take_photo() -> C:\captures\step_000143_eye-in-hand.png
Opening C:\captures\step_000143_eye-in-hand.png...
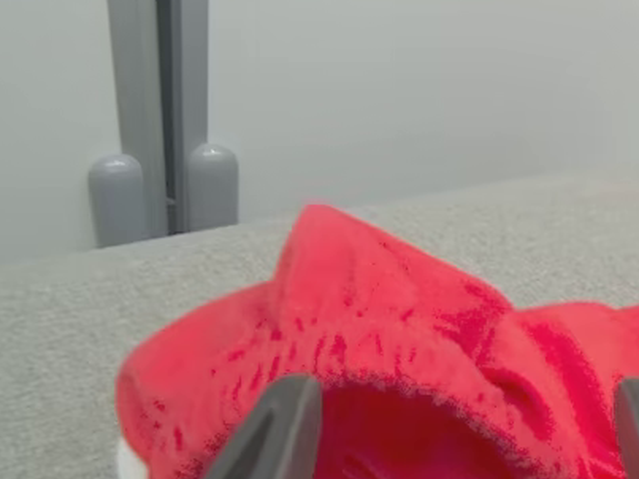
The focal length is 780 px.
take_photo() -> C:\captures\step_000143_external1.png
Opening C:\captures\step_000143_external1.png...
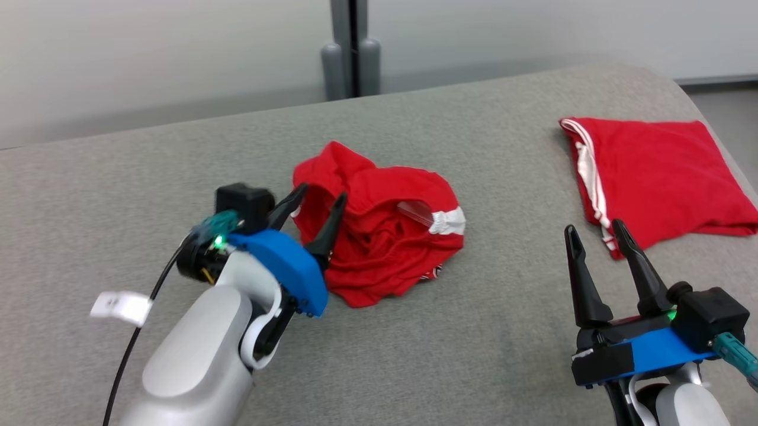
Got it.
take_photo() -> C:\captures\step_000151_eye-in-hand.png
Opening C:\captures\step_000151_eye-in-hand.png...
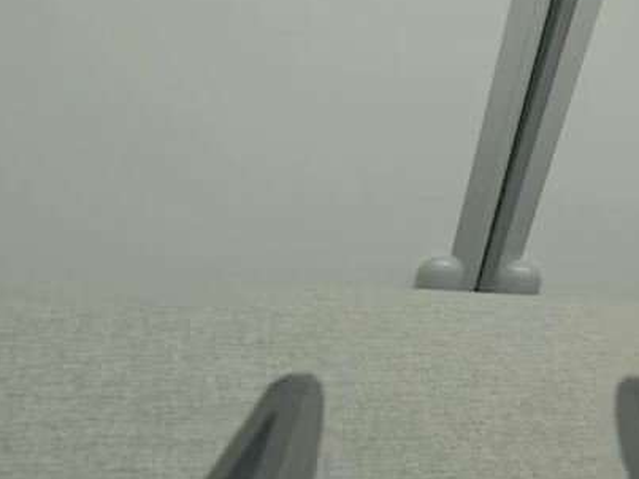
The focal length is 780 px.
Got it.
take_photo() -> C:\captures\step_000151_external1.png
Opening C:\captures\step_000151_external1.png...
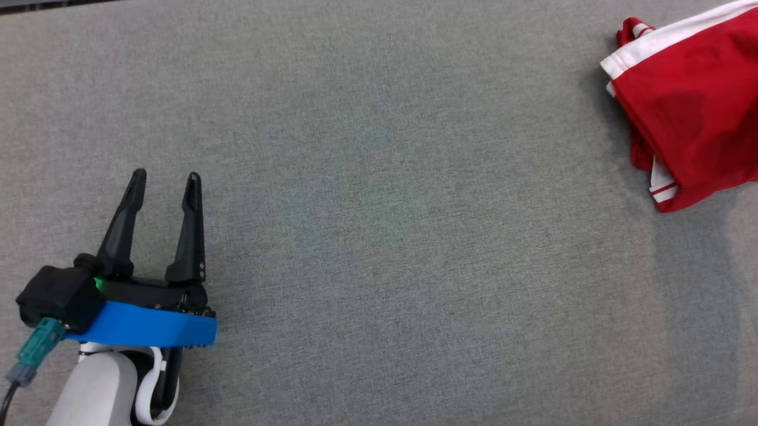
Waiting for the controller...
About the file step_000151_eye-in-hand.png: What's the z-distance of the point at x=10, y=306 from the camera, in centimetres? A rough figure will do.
28
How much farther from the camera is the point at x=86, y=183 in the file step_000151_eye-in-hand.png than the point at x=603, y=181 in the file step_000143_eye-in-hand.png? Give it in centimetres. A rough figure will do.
14
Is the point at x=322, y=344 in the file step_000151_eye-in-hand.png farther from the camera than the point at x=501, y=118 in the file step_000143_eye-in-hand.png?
no
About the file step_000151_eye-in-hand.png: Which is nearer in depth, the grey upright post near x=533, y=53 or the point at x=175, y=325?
point at x=175, y=325
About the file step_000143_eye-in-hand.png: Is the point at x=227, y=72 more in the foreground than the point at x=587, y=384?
no
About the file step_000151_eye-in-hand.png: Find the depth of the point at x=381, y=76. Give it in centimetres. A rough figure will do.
56
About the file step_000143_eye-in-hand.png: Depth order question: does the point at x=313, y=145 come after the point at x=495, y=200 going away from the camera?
yes
